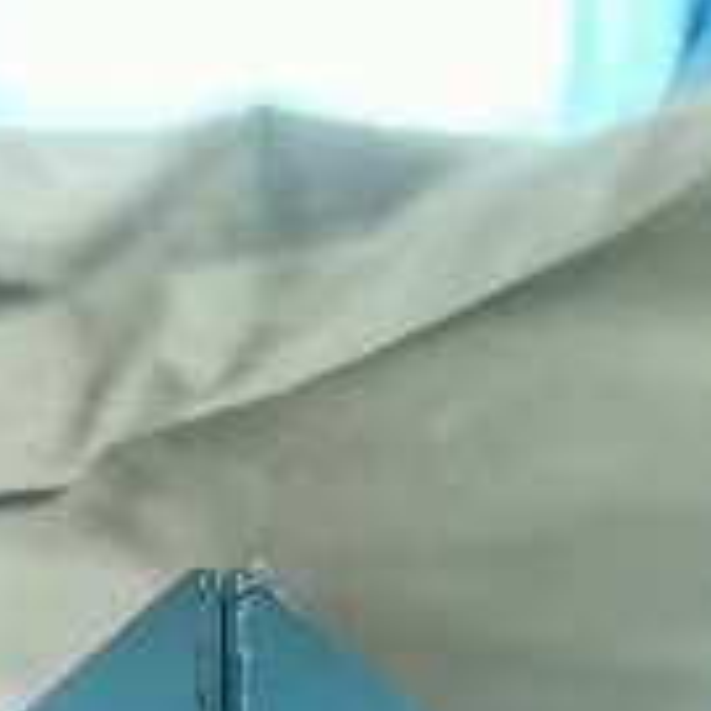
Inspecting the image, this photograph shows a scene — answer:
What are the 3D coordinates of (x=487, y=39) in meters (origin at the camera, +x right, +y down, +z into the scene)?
(0.046, -0.111, 0.457)

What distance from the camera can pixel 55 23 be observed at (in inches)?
10.93

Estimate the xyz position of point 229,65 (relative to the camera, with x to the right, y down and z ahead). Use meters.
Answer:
(-0.033, -0.076, 0.334)

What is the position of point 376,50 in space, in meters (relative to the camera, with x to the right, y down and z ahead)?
(0.006, -0.094, 0.395)

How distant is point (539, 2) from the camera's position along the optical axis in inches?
19.21

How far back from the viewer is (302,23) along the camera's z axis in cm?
35.9

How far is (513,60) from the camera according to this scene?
0.479 m

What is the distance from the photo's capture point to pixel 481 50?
45.6 cm

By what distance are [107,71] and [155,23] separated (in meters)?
0.020

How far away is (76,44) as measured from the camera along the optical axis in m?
0.284

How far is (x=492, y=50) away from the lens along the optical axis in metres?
0.463

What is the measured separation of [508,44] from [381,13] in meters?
0.093

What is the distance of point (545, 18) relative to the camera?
1.622 feet

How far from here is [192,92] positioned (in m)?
0.323
